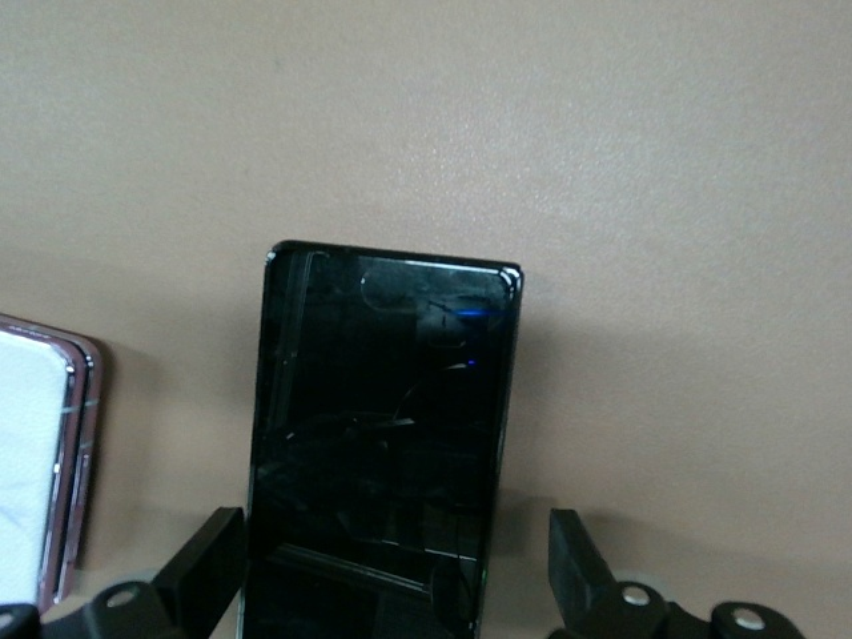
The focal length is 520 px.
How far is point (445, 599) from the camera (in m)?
0.14
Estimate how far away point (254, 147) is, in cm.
14.7
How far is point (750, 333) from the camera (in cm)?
14.0
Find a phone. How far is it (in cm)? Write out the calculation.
Pixel: (389, 346)
Edge pixels: (253, 438), (499, 459)
Size in the image = √((499 - 253)² + (459 - 438)²) = 247 px
Real size ≈ 6.7 cm
Distance = focal length × real size / size in the image = 520 × 6.7 / 247 = 14.1 cm
